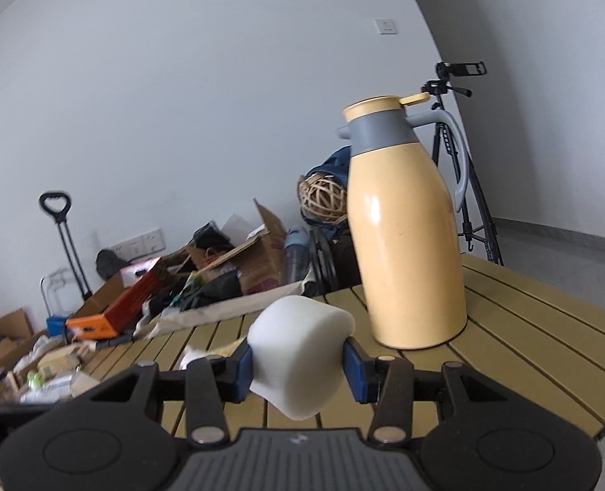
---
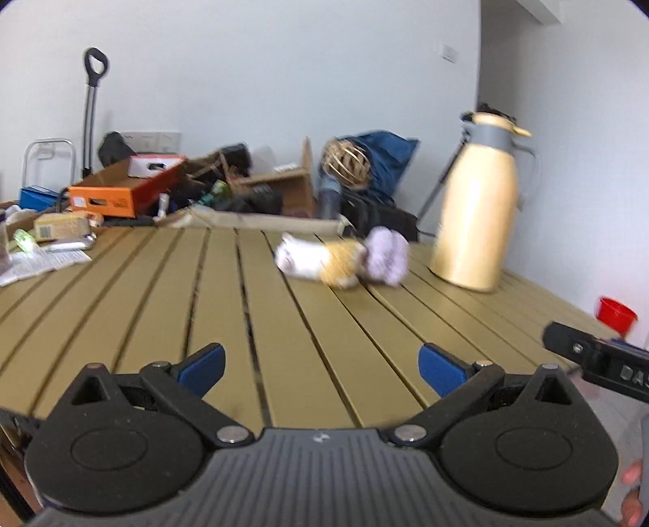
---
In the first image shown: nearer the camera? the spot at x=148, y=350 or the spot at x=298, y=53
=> The spot at x=148, y=350 sits closer.
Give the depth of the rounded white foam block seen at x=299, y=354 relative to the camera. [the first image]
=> Close to 0.115 m.
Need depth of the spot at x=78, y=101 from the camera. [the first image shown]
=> Approximately 1.061 m.
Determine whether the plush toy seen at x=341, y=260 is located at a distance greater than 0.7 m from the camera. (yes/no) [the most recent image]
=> No.
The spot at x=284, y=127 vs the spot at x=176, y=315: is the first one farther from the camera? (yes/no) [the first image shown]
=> Yes.
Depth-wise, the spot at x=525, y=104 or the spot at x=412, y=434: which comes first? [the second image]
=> The spot at x=412, y=434 sits closer.
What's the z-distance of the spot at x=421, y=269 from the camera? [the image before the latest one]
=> About 0.343 m.
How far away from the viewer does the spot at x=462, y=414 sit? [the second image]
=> 0.066 m.
